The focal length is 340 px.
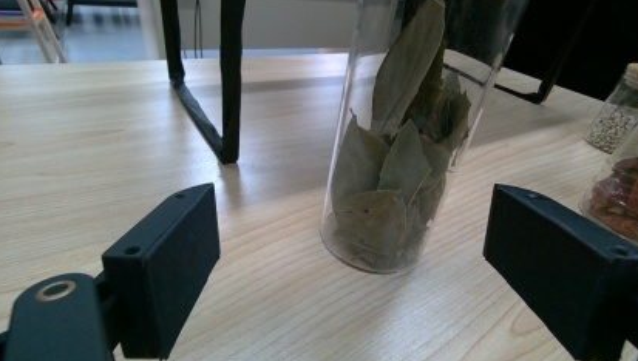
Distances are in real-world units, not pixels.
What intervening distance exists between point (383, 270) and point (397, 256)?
0.01 meters

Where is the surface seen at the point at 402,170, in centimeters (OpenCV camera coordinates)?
(4.0, -0.5, 16.0)

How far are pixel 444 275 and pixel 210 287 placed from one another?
13.5 centimetres

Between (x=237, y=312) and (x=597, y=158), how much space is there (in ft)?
1.39

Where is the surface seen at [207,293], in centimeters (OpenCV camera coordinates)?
(-5.7, 5.8, 17.2)

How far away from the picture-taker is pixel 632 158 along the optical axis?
24.4 cm

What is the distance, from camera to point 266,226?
0.22 metres

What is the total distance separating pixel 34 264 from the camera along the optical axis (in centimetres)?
17.4

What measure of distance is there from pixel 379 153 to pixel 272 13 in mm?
1566

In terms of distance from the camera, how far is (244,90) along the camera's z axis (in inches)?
16.82

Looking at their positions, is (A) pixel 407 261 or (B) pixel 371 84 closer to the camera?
(B) pixel 371 84

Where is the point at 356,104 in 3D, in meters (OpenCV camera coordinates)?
(0.018, -0.037, 0.161)

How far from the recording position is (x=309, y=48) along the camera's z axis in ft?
5.51

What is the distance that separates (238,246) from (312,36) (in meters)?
1.62

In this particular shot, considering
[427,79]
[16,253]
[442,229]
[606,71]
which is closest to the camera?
[427,79]

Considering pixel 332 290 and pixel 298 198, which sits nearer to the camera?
pixel 332 290

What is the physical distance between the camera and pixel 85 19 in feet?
10.19

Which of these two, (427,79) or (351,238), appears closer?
(427,79)

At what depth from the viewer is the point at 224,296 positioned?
172 millimetres

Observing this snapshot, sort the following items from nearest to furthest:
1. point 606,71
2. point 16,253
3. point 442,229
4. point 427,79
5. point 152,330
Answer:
point 152,330 < point 427,79 < point 16,253 < point 442,229 < point 606,71

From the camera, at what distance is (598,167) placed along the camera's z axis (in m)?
0.36

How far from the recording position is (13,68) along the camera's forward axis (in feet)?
1.29

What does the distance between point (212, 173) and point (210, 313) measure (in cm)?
12.7
